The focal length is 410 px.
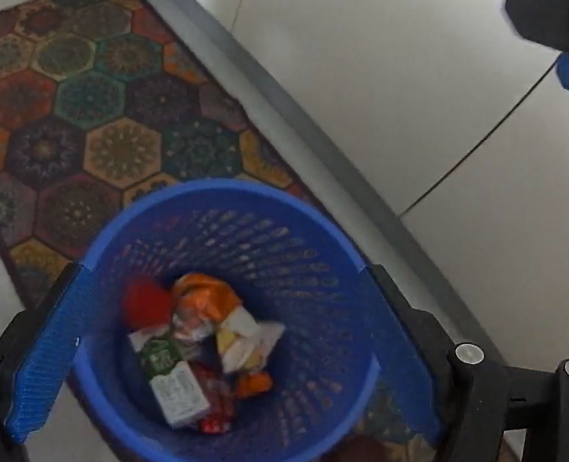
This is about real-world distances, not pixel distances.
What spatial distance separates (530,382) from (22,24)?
955 millimetres

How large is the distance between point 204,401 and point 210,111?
507mm

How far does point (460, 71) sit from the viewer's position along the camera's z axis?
415 millimetres

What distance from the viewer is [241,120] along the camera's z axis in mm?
733

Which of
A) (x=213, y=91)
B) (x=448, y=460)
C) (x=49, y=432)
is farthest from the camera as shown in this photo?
(x=213, y=91)

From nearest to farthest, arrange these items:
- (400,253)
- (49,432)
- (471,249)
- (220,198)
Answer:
(220,198), (49,432), (471,249), (400,253)

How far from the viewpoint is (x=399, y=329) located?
88 mm

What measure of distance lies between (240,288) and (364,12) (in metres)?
0.382

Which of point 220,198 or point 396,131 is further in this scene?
point 396,131

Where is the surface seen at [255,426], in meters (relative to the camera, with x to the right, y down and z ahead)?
(-0.025, 0.222, 0.425)

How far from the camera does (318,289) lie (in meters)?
0.414

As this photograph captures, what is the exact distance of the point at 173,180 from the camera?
0.640m

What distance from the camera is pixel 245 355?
47.4 cm

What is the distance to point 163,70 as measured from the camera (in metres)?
0.722

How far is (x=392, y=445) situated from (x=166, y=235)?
1.546ft

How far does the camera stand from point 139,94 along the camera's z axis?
68.2 cm

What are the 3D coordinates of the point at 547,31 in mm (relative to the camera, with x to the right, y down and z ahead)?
(68, -45, 78)

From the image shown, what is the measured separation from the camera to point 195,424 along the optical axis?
44.9cm

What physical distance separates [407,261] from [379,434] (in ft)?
0.912

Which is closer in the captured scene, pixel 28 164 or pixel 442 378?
pixel 442 378

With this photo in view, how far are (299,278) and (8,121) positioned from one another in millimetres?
554

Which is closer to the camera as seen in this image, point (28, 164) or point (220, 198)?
point (220, 198)

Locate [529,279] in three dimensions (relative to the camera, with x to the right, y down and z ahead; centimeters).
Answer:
(33.3, 7.9, 48.3)
